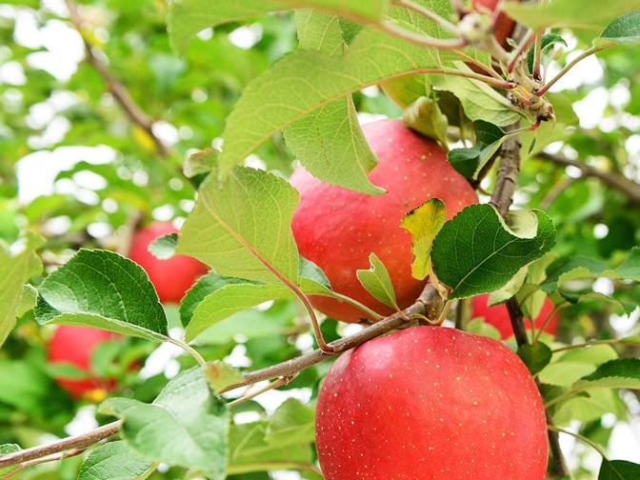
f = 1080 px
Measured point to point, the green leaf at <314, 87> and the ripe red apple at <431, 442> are 130 mm apart.
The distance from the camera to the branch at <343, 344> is 397 mm.
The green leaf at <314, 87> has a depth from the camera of 349 mm.
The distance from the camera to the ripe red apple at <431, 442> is 386 mm.
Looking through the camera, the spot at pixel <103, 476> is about 372 mm away.
